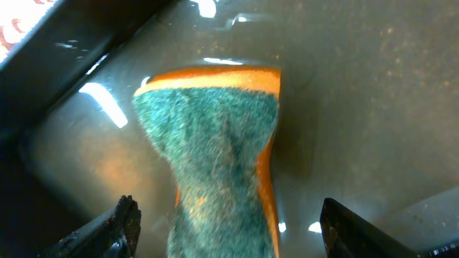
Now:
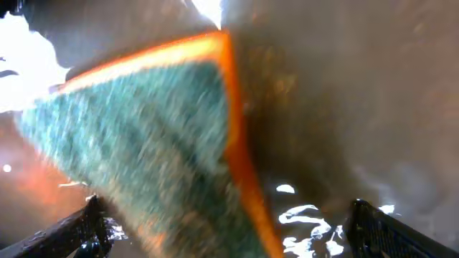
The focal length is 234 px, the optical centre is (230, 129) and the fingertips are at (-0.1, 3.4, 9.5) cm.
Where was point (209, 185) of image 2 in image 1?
[242, 172]
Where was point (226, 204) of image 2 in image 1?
[248, 188]
